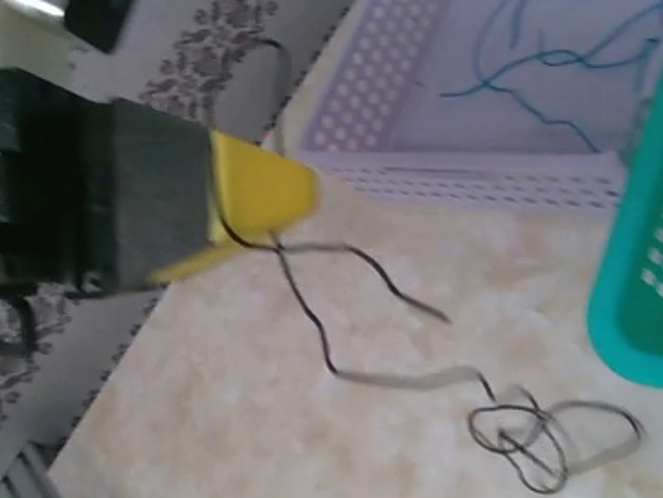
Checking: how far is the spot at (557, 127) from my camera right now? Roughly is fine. About 510 mm
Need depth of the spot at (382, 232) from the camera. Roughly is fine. About 568 mm
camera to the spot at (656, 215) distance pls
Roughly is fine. About 326 mm
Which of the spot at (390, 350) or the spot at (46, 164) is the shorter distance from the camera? The spot at (46, 164)
